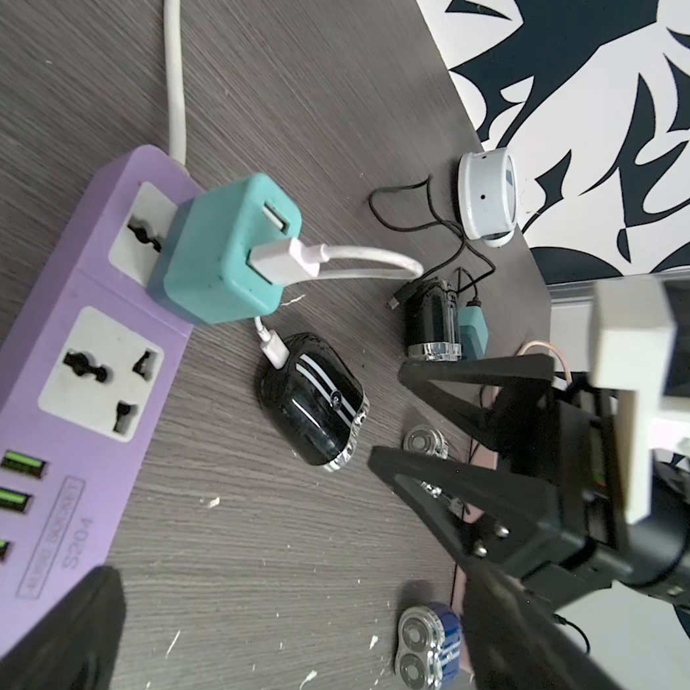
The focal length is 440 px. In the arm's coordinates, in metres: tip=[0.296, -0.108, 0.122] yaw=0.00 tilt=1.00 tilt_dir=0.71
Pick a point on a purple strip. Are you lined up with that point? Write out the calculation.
Purple strip: pixel (26, 481)
Going straight down, the gripper lands at: (285, 590)
Offset right in the image: about -0.027 m
Offset up in the image: about 0.017 m
Image right, in the arm's axes = (cos(yaw), sin(yaw)) = (cos(0.00), sin(0.00)) = (1.000, 0.000)
Image up, in the arm's axes = (-sin(yaw), cos(yaw)) = (0.000, 1.000)
Move = offset right * image right + offset up * image up = -0.027 * (1.000, 0.000) + 0.017 * (0.000, 1.000) = (-0.027, 0.017) m
New position = tip + move = (0.296, -0.108) + (-0.027, 0.017) = (0.269, -0.091) m
Distance to move = sqrt((-0.027)^2 + 0.017^2) = 0.032 m
Lined up (within 0.02 m)? 0.032 >= 0.02, so no
